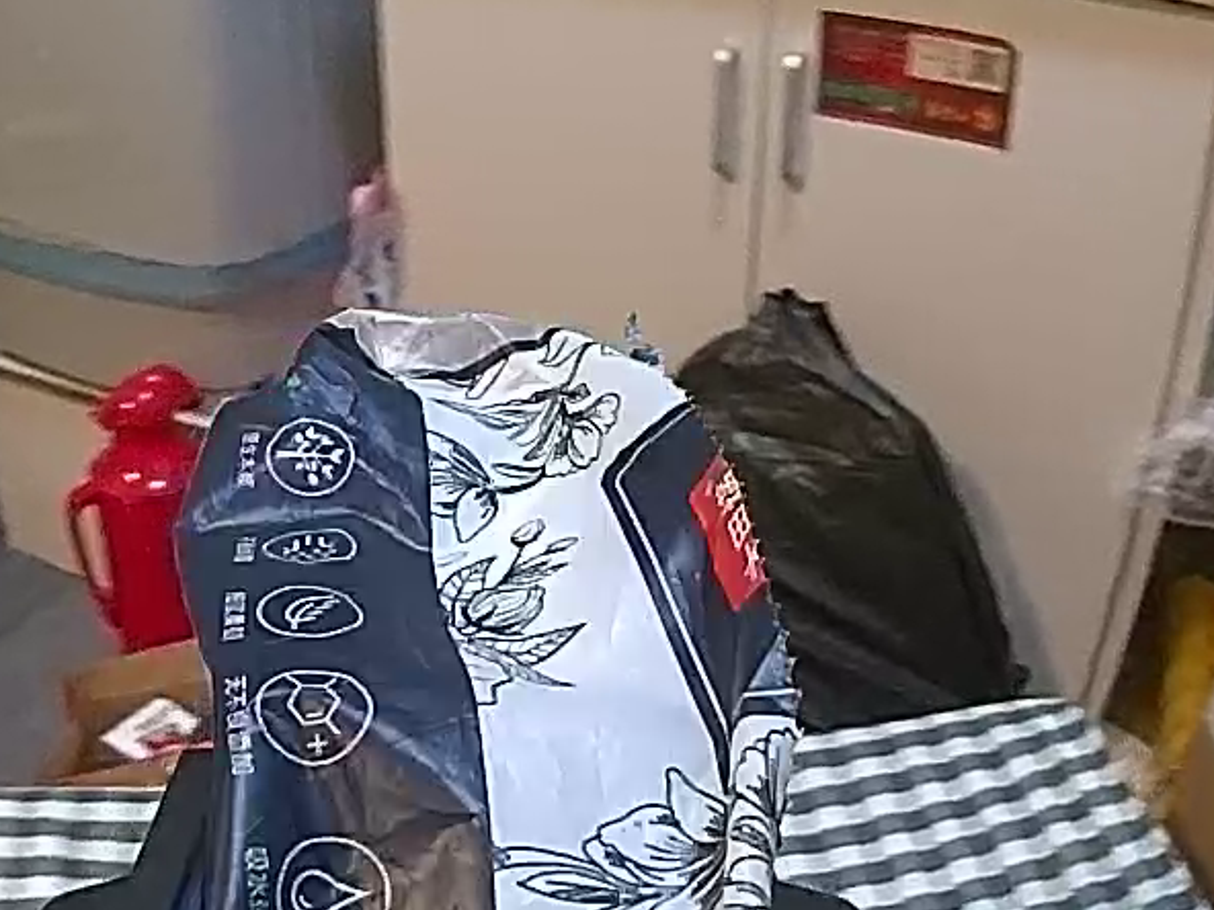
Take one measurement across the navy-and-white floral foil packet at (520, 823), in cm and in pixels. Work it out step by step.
Real size ~ 4.4 cm
Endpoints: (223, 825), (777, 823)
Size in the image = sqrt((777 - 223)**2 + (825 - 823)**2) = 554 px
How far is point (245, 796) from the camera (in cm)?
9.9
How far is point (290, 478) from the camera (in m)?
0.136
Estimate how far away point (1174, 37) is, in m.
0.701
